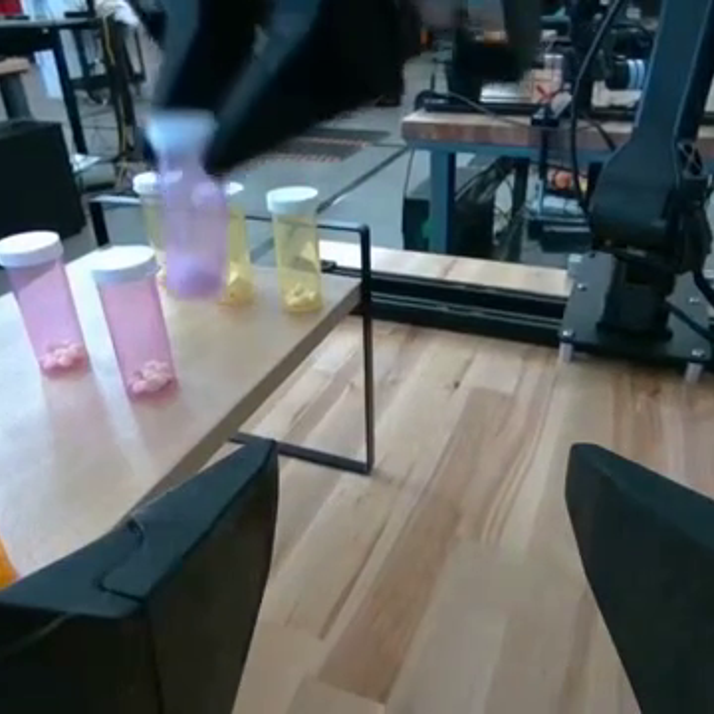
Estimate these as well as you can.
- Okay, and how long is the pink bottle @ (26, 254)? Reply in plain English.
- That's around 6.5 cm.
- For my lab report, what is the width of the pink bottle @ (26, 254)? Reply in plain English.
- That'd be about 2.2 cm.
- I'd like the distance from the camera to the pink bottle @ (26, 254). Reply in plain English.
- It's about 27.4 cm away.
